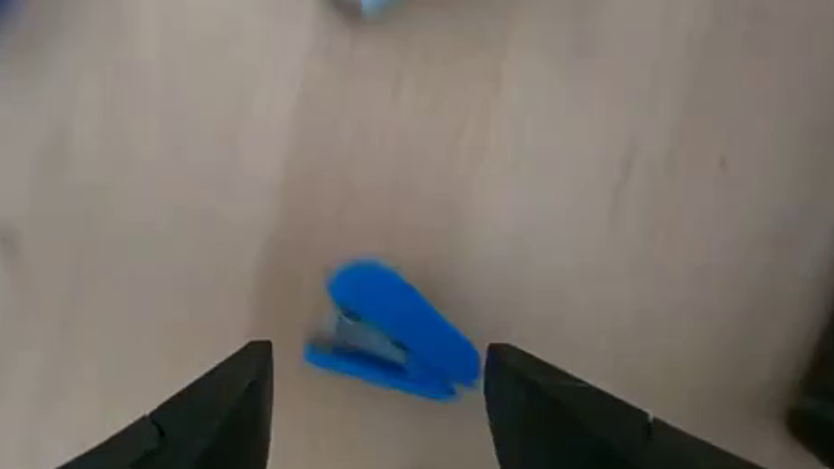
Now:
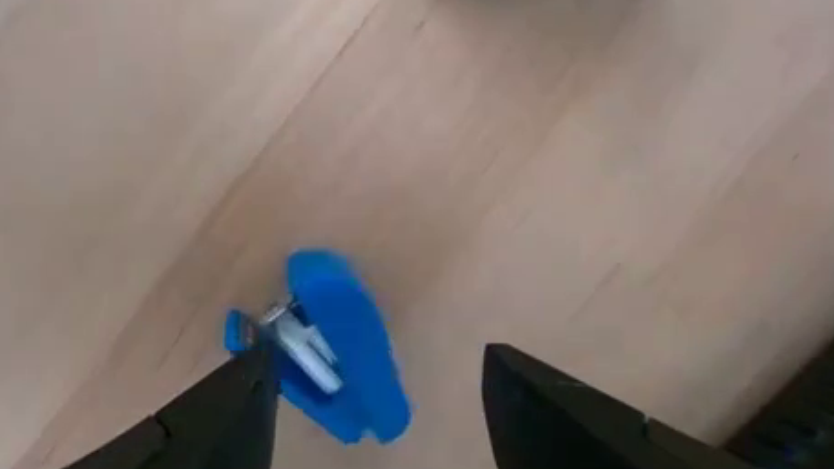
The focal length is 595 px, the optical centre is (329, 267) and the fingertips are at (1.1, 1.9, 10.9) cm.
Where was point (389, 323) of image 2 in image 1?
[433, 298]
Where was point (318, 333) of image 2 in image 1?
[371, 324]
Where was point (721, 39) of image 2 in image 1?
out of view
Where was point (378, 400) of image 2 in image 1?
[447, 359]
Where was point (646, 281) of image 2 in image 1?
[662, 164]
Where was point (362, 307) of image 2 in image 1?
[404, 293]
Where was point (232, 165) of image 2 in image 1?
[262, 226]
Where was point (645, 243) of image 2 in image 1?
[640, 133]
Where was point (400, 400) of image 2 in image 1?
[471, 353]
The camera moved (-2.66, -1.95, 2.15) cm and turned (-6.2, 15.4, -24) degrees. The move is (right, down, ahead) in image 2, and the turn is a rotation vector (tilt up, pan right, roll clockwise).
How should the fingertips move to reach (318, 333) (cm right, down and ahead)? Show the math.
Match in image 1: (371, 324)
Lens distortion: small
Without the rotation = (371, 324) rotated by (6.2, -15.4, 24) degrees = (200, 240)
Shift in x = 200 - 318 = -118 px
Pixels from centre = 200 - 329 = -129 px
Depth = (focal length * move right - pixels from centre * move ahead) / shift = (595 * (-2.66) - (-129) * 2.15) / (-118) = (-1582.7 - (-277.35)) / (-118) = -1305.35 / (-118) = 11.1 cm
Right of the camera = (x - centre x) * depth / focal length = (318 - 329) * 11.1 / 595 = -0.2 cm
Down from the camera = (y - centre y) * depth / focal length = (333 - 267) * 11.1 / 595 = 1.2 cm
Offset = (right, down, depth) - fingertips = (-0.2, 1.2, 11.1) - (1.1, 1.9, 10.9) = (-1.3, -0.7, 0.2) cm
If I closed now, would that point be between the fingertips? yes
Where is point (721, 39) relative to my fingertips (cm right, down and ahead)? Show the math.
Match in image 1: out of view, so can't triangulate
Estimated depth: about 13.3 cm
Right of the camera: about 8.9 cm
Down from the camera: about -5.2 cm
Offset = (right, down, depth) - fingertips = (8.9, -5.2, 13.3) - (1.1, 1.9, 10.9) = (7.8, -7.1, 2.4) cm
If I closed now, would that point be between the fingertips? no
